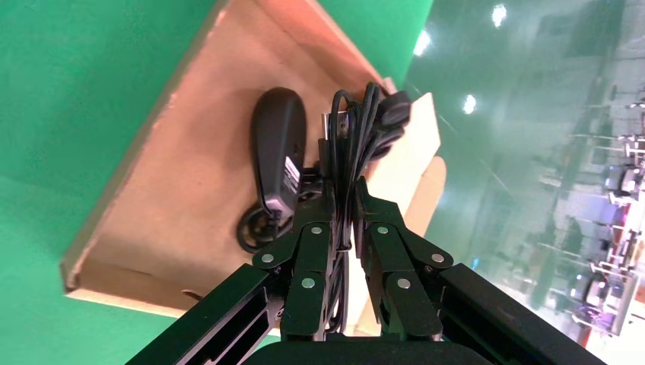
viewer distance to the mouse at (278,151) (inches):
10.1
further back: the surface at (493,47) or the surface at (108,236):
surface at (493,47)
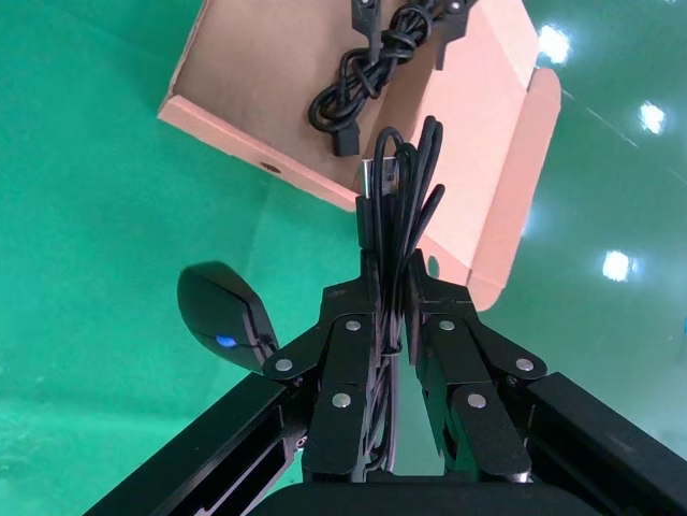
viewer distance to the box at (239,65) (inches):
14.6
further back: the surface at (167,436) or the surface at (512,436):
surface at (167,436)
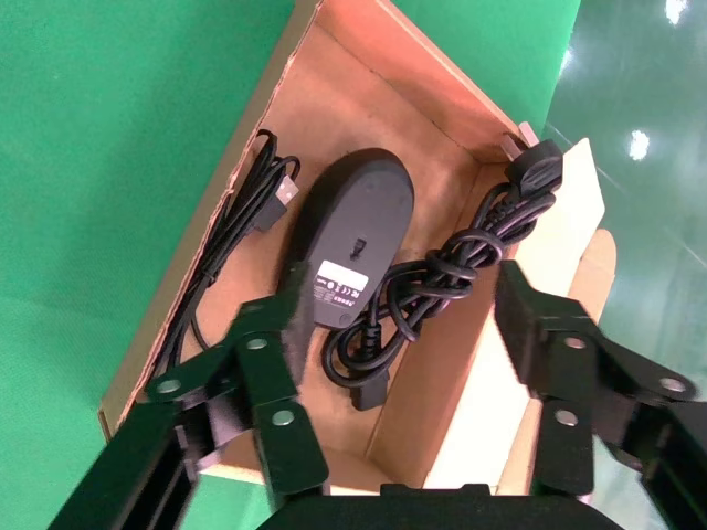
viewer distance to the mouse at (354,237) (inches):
10.6
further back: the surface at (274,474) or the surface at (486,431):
surface at (486,431)
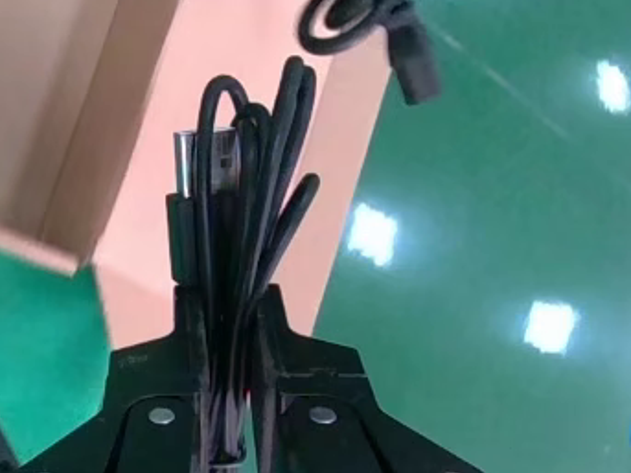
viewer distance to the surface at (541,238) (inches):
30.9
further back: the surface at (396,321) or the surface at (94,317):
surface at (396,321)
